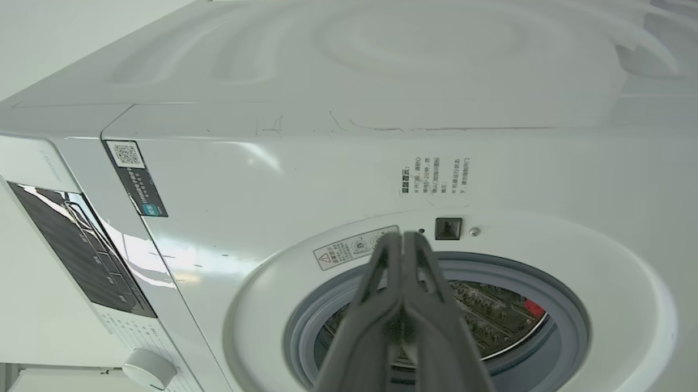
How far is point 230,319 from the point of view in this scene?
41.5 cm

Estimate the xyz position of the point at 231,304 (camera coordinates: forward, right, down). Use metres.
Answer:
(0.393, -0.111, 0.104)

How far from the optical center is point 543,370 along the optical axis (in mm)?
471

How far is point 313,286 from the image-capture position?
395 mm

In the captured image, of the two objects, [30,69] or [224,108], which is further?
[30,69]

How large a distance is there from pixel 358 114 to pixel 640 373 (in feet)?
1.486

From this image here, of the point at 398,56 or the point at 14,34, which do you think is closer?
the point at 398,56

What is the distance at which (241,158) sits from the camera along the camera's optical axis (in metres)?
0.294

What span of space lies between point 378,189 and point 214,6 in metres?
0.490

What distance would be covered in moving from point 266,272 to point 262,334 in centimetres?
10.2

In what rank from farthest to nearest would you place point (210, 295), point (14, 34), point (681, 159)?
point (14, 34), point (210, 295), point (681, 159)

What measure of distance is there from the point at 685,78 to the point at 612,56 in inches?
2.99

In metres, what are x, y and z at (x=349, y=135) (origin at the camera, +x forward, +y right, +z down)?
(0.276, 0.001, -0.041)

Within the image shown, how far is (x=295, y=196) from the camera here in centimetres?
30.7

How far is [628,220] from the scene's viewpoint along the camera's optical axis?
0.289m

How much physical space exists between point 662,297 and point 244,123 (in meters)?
0.402

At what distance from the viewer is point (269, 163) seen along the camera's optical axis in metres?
0.294

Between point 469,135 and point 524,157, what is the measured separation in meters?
0.043

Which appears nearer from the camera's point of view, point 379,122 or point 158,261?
point 379,122

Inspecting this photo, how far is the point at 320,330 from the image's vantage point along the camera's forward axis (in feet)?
1.416

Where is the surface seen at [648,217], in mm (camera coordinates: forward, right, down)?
(285, 232, 15)

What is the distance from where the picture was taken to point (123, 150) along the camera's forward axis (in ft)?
0.993

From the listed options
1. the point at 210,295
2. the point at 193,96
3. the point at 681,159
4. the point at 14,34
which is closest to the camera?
the point at 681,159
